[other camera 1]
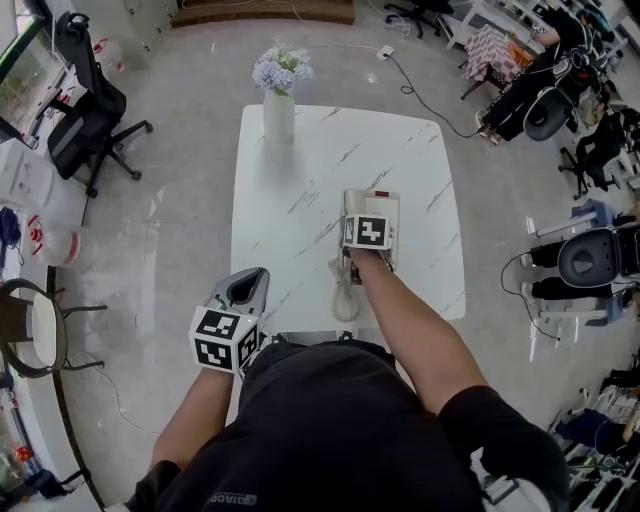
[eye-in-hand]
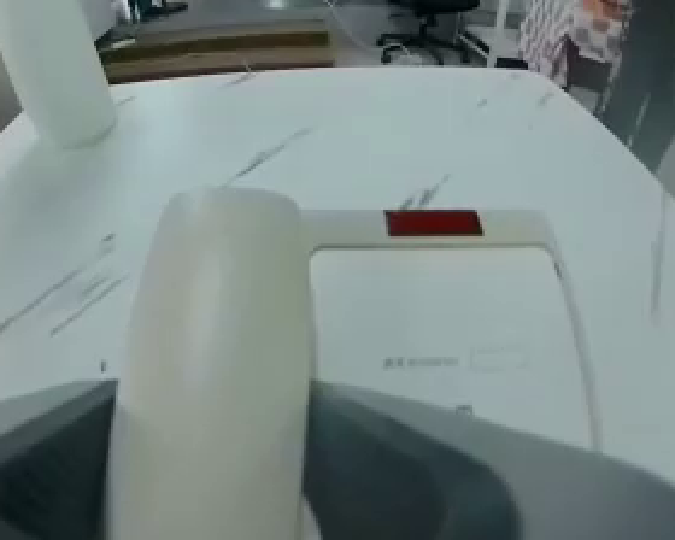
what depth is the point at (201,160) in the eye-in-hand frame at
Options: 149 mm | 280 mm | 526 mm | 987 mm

280 mm

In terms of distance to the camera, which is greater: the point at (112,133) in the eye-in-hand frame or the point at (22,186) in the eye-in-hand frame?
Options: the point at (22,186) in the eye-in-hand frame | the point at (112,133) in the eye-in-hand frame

the point at (112,133) in the eye-in-hand frame

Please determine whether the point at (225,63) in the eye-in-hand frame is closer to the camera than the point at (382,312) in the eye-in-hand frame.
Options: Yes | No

No

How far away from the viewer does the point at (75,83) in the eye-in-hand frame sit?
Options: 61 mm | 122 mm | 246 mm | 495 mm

246 mm

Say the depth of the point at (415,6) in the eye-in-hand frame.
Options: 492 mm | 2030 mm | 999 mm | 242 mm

2030 mm

